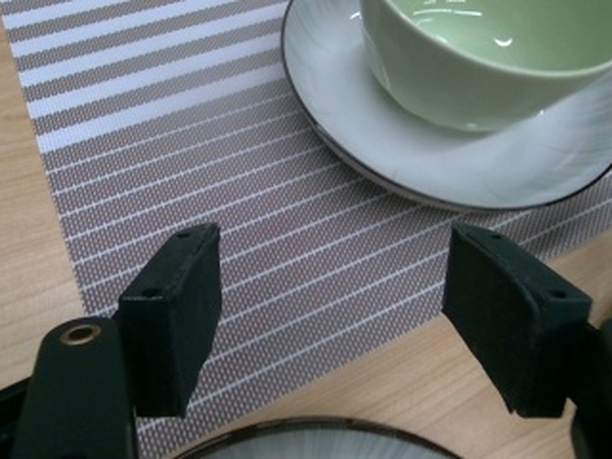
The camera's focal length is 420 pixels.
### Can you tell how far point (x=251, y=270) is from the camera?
18.8 cm

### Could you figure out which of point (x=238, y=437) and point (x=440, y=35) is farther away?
point (x=440, y=35)

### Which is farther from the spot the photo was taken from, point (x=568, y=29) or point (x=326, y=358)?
point (x=568, y=29)

